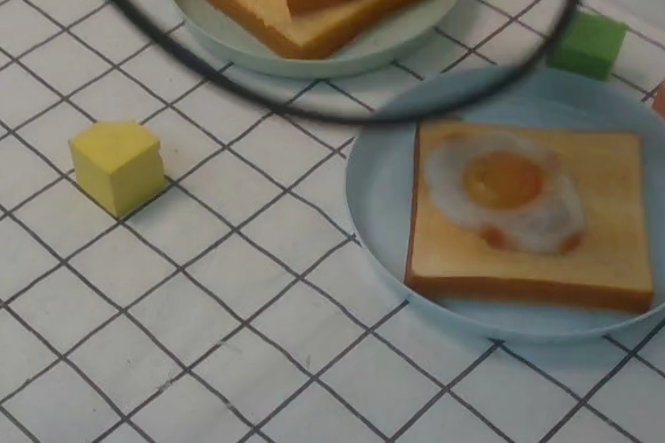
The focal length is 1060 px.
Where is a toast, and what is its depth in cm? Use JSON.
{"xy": [597, 276], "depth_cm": 51.4}
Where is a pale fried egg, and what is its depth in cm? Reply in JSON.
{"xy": [499, 182], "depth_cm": 54.3}
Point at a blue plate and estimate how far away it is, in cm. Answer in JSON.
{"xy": [561, 101], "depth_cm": 60.0}
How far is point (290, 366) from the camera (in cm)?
51.8
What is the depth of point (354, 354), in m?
0.520
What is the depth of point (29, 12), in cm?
67.9
